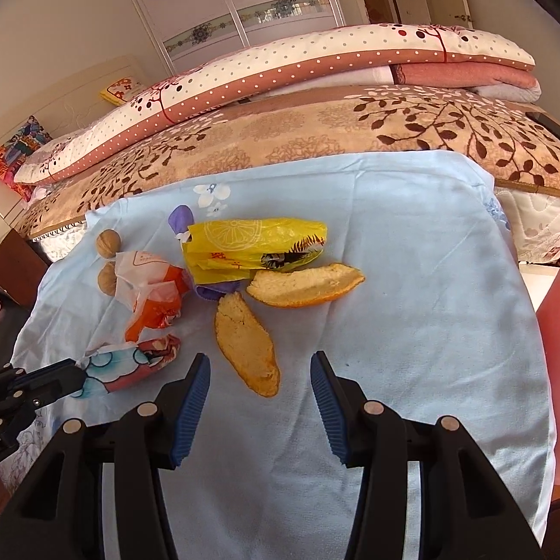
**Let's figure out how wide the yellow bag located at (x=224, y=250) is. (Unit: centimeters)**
3.1 cm.

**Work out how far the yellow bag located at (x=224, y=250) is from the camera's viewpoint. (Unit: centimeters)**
15.4 cm.

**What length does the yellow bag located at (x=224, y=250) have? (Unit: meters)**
0.092 m.

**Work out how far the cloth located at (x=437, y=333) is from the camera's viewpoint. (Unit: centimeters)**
12.6 cm.

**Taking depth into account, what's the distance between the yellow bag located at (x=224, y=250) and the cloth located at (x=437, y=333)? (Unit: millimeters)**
134 mm.

